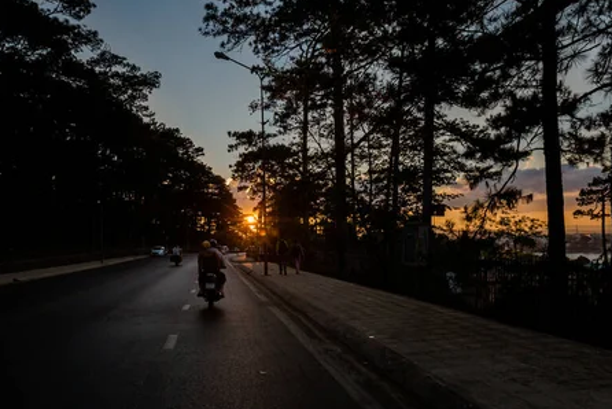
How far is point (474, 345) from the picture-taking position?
8.54 m

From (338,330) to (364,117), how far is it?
4.48 meters

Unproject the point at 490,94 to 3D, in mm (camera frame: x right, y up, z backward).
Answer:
(3220, 1930, -10874)

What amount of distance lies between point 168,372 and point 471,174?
7629 mm

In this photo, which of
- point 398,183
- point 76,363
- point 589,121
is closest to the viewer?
point 76,363

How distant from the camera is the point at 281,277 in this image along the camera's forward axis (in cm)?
2703

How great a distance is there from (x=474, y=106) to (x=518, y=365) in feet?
17.6

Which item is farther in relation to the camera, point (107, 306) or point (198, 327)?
point (107, 306)

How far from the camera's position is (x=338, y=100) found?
12.6 meters

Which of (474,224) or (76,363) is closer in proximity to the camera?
(76,363)

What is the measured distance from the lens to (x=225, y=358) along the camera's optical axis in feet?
28.0

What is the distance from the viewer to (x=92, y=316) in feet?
44.2

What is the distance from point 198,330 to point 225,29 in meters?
13.6

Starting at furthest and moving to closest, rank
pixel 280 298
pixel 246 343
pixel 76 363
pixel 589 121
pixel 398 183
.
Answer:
1. pixel 398 183
2. pixel 280 298
3. pixel 589 121
4. pixel 246 343
5. pixel 76 363

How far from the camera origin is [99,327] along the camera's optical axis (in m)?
11.6

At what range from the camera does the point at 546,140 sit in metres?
11.0

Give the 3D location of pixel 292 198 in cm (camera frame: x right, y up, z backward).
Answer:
(-70, 33, -3309)

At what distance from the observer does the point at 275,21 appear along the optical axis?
1605 centimetres

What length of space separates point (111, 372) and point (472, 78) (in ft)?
23.0

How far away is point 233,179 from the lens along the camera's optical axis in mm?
47854

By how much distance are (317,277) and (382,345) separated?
1754 centimetres

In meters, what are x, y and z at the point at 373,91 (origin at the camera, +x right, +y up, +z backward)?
(1.25, 2.09, -11.40)

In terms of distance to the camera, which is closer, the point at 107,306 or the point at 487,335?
the point at 487,335
